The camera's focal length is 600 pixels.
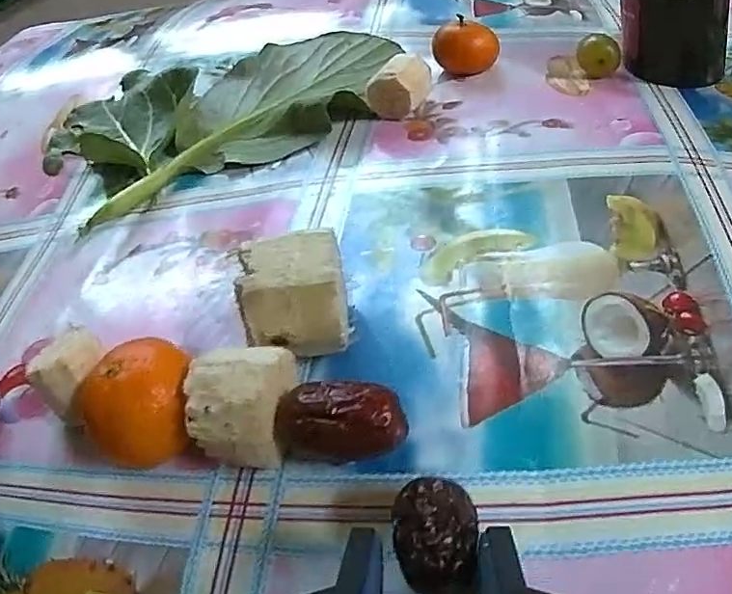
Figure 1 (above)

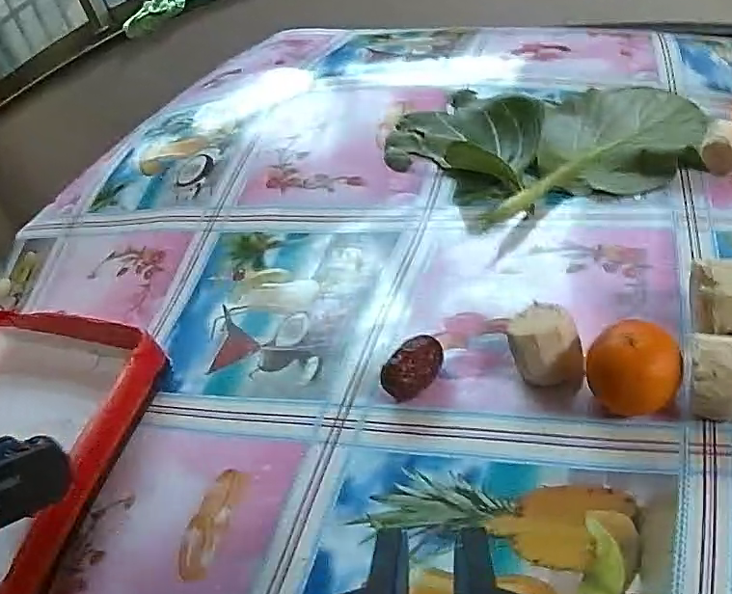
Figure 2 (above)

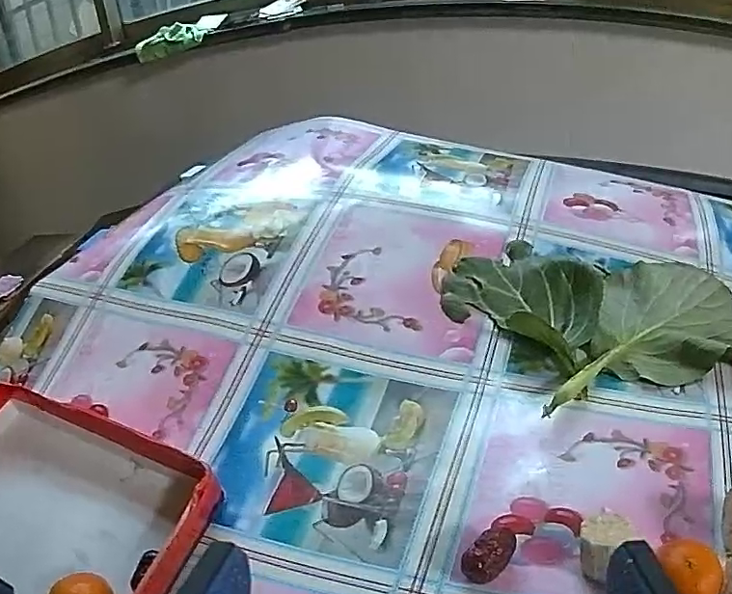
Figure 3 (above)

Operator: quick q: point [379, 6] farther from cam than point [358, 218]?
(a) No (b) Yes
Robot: b
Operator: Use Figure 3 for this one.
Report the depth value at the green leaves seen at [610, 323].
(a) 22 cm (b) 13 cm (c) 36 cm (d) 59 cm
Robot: c
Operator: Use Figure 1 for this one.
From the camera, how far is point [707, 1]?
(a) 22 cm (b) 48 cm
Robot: a
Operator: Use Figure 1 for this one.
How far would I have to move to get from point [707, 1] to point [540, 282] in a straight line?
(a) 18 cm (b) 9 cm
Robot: a
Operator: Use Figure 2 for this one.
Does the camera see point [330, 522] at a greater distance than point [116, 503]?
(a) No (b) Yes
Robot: a
